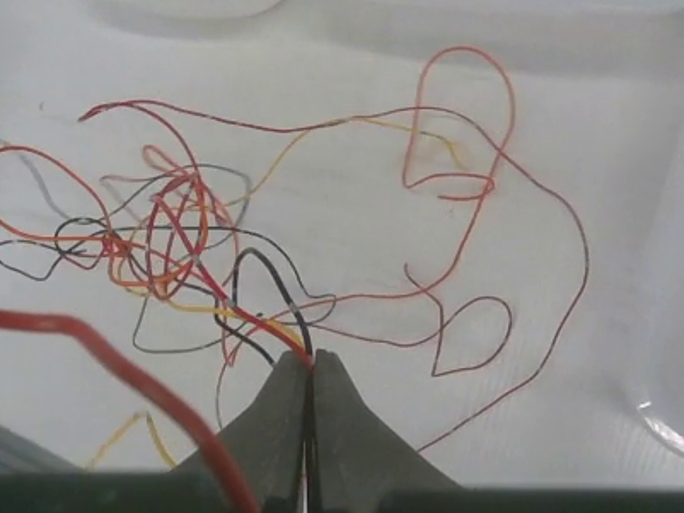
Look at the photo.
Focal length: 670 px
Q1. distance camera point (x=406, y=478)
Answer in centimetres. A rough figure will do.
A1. Approximately 8 centimetres.

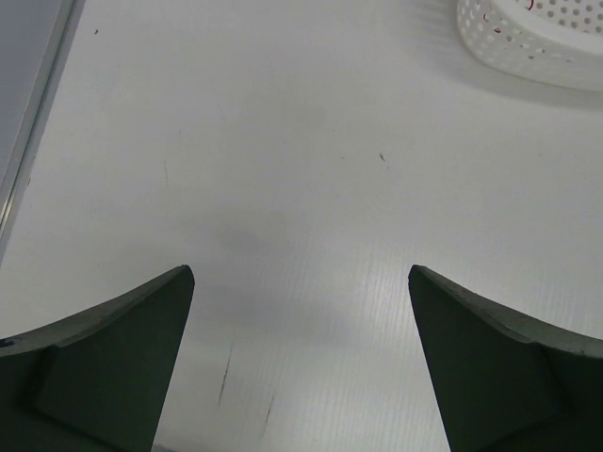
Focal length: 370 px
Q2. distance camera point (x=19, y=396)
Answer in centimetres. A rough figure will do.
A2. Approximately 6 centimetres.

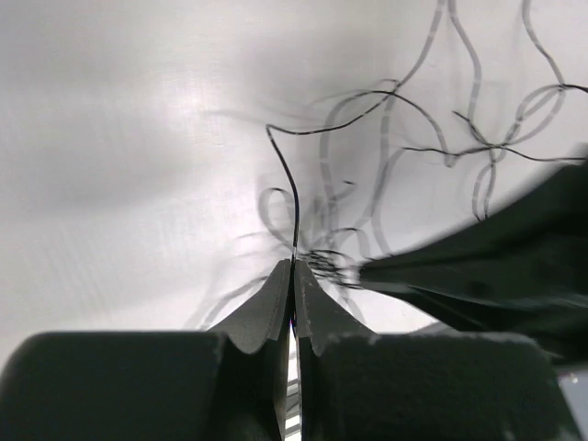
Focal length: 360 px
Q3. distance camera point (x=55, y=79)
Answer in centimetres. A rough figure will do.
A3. Approximately 16 centimetres.

